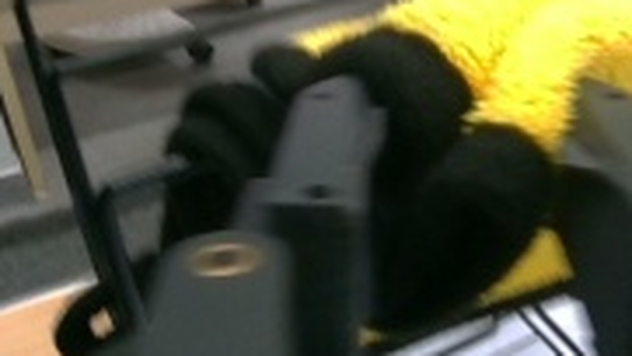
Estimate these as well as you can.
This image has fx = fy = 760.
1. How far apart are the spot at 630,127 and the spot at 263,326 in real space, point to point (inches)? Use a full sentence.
The segment joining the spot at 630,127 and the spot at 263,326 has a length of 1.9 in.
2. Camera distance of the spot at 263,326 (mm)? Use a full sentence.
The z-distance from the camera to the spot at 263,326 is 64 mm.
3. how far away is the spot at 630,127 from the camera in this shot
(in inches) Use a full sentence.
The distance from the camera to the spot at 630,127 is 3.3 in.
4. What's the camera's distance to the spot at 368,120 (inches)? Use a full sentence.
The range from the camera to the spot at 368,120 is 3.9 in.
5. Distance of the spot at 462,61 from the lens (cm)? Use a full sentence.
The spot at 462,61 appears at a camera distance of 10.8 cm.
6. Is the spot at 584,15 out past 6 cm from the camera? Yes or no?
Yes
